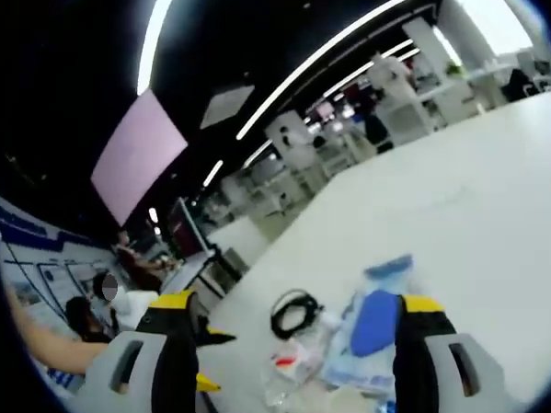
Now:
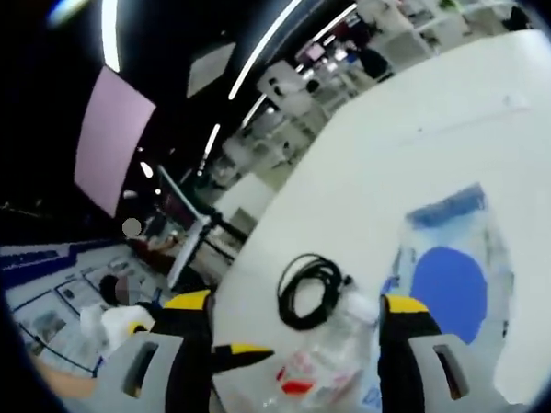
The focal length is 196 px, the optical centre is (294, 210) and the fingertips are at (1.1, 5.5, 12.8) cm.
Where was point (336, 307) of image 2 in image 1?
[312, 323]
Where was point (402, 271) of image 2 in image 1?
[355, 304]
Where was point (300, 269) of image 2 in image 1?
[290, 299]
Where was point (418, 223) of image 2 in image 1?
[371, 275]
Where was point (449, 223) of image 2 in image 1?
[388, 276]
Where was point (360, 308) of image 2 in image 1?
[328, 321]
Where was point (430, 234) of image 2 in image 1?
[375, 282]
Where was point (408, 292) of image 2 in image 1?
[357, 313]
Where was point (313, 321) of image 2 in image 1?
[295, 331]
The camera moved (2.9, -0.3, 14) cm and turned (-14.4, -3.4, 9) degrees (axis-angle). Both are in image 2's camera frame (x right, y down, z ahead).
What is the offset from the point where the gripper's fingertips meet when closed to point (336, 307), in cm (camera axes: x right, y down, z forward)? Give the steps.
In image 1: (312, 323)
Lens distortion: too large to triangulate
Depth ≈ 21.1 cm
Right of the camera ≈ 5.1 cm
Down from the camera ≈ 11.8 cm
Offset = (right, down, depth) − fingertips = (5.1, 11.8, 21.1) − (1.1, 5.5, 12.8) = (4.0, 6.3, 8.3) cm
Between the fingers? no
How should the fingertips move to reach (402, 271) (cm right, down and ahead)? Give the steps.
In image 1: (355, 304)
Lens distortion: too large to triangulate
Depth ≈ 17.1 cm
Right of the camera ≈ 11.1 cm
Down from the camera ≈ 6.3 cm
Offset = (right, down, depth) − fingertips = (11.1, 6.3, 17.1) − (1.1, 5.5, 12.8) = (10.0, 0.8, 4.3) cm
Between the fingers? no
